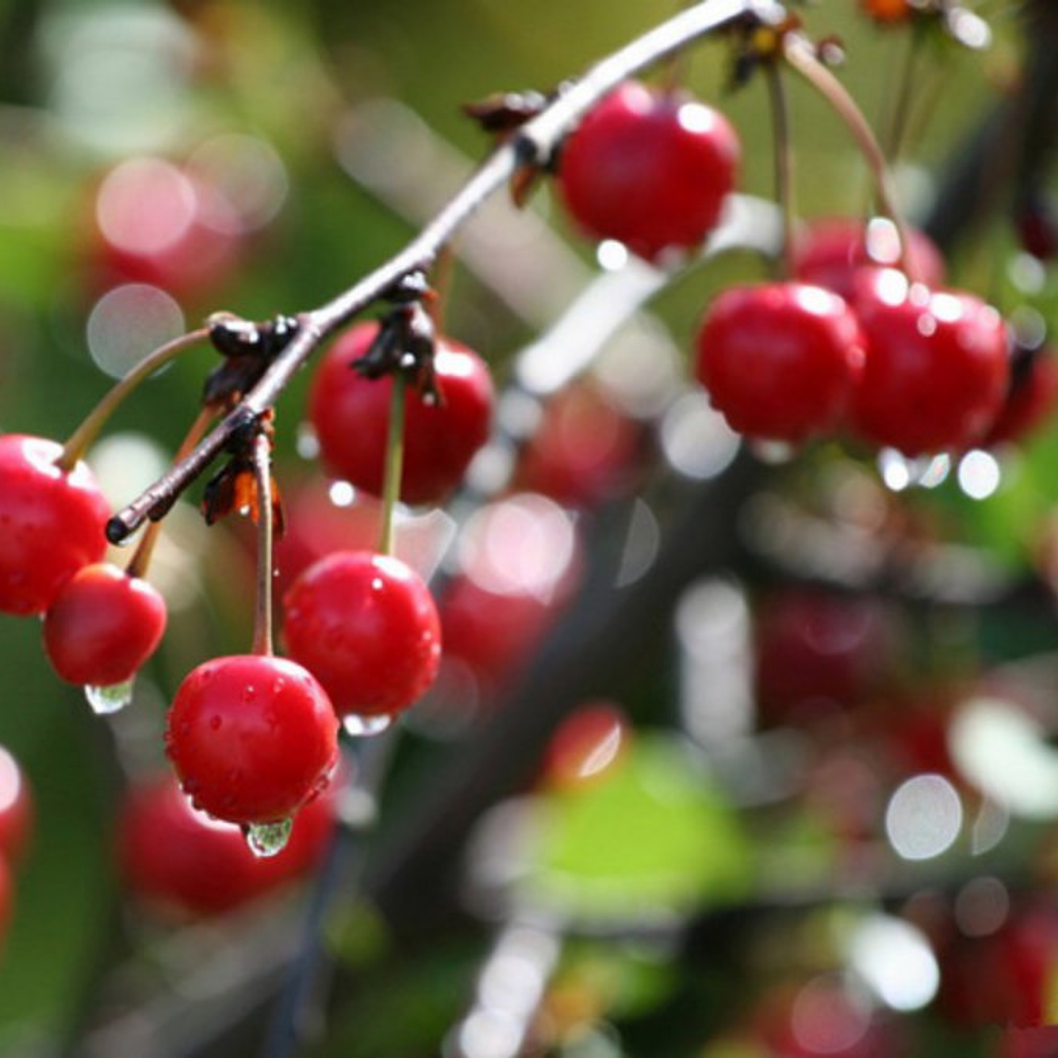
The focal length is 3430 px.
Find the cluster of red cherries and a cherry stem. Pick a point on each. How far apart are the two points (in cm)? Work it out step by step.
Cluster of red cherries: pixel (814, 317), depth ≈ 28.7 cm
Cherry stem: pixel (859, 137), depth ≈ 29.2 cm
Offset across the image ≈ 1.6 cm
Depth offset = 29.2 − 28.7 = 0.5 cm
Distance = √(offset across the image² + depth offset²) = √(1.6² + 0.5²) = 1.7 cm
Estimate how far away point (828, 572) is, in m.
0.40
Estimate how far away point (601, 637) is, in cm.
38.0
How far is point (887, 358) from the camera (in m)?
0.29
